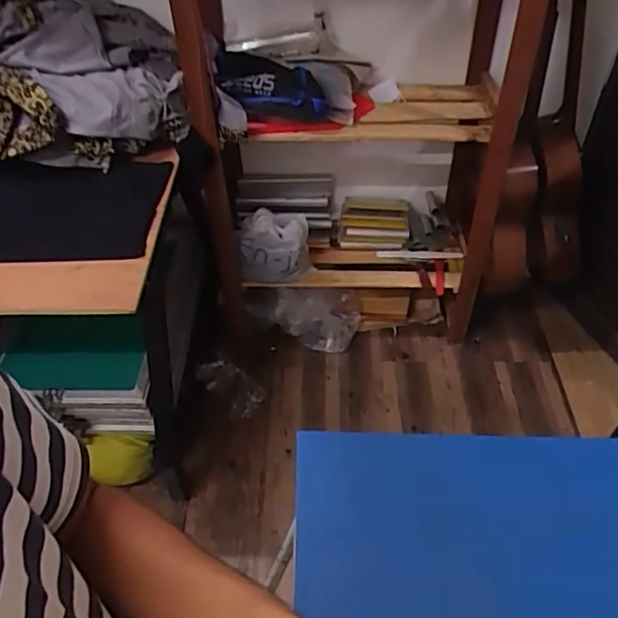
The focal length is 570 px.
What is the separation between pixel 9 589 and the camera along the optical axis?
25.3 cm

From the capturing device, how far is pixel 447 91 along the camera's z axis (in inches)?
66.86

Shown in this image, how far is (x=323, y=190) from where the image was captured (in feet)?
6.485

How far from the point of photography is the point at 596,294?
190.5 centimetres

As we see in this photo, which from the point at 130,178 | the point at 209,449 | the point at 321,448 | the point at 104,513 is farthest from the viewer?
the point at 209,449

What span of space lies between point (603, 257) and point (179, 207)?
136.8 centimetres

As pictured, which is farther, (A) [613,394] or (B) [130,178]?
(A) [613,394]

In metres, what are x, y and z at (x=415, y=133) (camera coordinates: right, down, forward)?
(0.276, -0.455, 1.484)

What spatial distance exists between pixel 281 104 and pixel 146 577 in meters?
1.331

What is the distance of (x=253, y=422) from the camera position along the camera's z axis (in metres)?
1.813

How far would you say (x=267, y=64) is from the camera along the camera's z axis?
155.6 centimetres

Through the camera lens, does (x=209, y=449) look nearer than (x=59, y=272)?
No

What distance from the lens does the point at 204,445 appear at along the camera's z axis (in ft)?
5.666

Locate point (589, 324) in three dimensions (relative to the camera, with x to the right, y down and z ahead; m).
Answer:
(0.975, 0.055, 1.986)

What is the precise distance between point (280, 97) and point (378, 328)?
3.222ft

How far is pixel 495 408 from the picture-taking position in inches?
74.91

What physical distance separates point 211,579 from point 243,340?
173.1cm

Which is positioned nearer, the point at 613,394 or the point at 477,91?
the point at 477,91

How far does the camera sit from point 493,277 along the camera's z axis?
1764 mm

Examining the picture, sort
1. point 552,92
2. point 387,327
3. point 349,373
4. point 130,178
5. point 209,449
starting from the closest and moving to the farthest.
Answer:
point 130,178 → point 552,92 → point 209,449 → point 349,373 → point 387,327

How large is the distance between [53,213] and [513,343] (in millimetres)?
1513

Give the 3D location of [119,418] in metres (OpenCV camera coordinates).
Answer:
(-0.490, 0.282, 1.479)

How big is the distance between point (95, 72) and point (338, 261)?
0.981 metres
